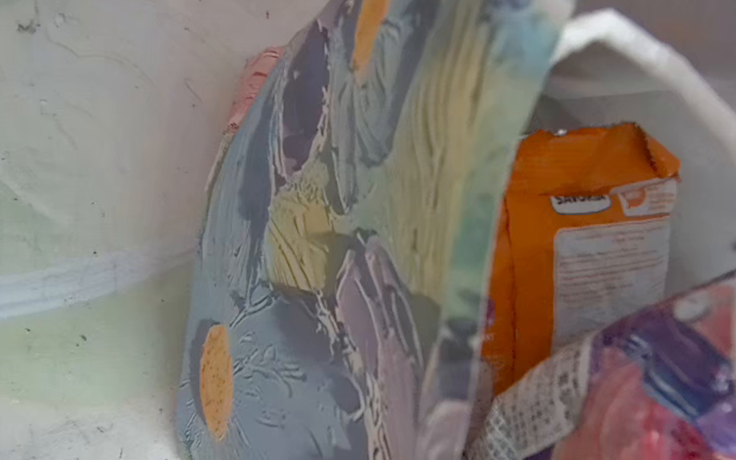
In three-dimensional space, how far apart are the surface at 190,82 and the surface at 62,159?
=> ~70 millimetres
In three-dimensional space, how far apart are the surface at 32,308 and the surface at 138,92?
=> ~108 millimetres
In three-dimensional space, how far apart are the surface at 38,242 and the surface at 19,333?
=> ~40 millimetres
What depth does the camera see the surface at 38,242 at?
=> The surface at 38,242 sits about 267 millimetres away.
Report the depth value at the surface at 62,159.
=> The camera is 270 millimetres from the surface at 62,159.
